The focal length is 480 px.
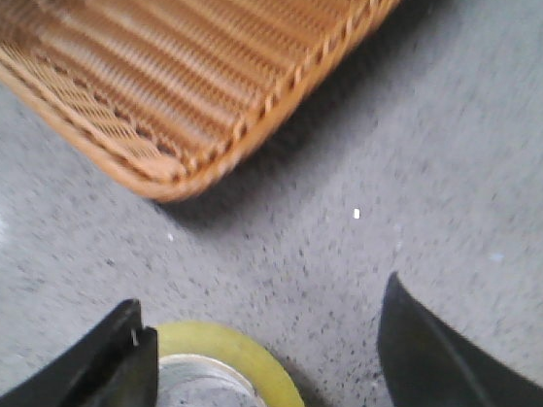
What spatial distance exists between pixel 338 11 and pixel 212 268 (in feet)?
0.670

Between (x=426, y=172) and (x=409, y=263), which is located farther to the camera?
(x=426, y=172)

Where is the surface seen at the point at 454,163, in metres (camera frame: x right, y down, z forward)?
(0.112, -0.024, 0.299)

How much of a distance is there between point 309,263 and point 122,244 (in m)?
0.111

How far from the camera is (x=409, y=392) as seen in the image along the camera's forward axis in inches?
3.85

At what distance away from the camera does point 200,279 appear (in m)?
0.272

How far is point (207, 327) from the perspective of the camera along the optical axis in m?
0.213

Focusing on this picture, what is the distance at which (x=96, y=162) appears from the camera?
0.765 ft

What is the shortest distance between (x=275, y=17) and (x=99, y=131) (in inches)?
6.66

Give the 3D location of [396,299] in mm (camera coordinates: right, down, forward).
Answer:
(28, 21, 108)

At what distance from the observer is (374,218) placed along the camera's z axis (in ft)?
0.935

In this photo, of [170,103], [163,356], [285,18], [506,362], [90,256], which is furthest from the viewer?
[285,18]

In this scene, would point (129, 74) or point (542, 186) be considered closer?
point (542, 186)

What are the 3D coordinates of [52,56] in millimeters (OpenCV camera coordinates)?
(-152, -102, 329)

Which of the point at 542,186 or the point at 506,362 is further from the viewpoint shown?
the point at 542,186

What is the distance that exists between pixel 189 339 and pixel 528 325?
0.175 metres

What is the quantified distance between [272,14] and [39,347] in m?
0.265

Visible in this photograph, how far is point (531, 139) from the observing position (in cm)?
30.5

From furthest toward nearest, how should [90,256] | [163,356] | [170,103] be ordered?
[170,103] → [90,256] → [163,356]

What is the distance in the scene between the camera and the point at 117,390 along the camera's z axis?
9.2 centimetres

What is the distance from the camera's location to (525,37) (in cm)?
34.1

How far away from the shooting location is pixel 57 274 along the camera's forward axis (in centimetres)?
27.7

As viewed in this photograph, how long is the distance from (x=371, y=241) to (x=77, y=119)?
173 millimetres
